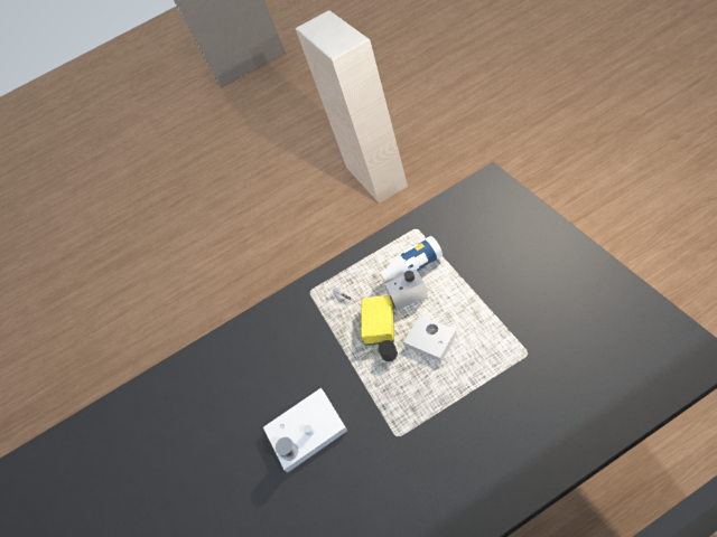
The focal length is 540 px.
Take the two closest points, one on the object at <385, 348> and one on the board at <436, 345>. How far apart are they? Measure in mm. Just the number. 19
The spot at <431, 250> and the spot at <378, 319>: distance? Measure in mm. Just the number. 208
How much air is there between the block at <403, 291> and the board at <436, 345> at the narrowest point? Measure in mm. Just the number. 49
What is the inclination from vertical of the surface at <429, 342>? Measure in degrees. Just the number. 90
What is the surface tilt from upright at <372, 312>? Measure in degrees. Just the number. 90
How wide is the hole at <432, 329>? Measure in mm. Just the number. 27
